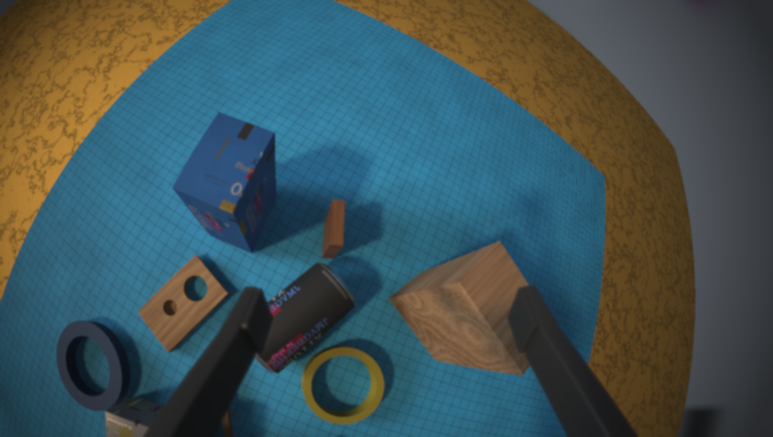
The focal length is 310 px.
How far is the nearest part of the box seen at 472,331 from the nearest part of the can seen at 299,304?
5.2 centimetres.
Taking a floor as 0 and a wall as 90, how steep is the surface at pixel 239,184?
1°.
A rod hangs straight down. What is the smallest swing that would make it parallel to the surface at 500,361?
0°.
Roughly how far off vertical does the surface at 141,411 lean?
0°.
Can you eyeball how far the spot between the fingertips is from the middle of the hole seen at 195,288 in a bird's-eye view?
14.5 centimetres.
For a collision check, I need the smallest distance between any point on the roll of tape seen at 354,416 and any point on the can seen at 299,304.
1.6 centimetres.
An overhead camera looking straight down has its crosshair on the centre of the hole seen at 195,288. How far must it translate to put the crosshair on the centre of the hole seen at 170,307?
4.1 centimetres.
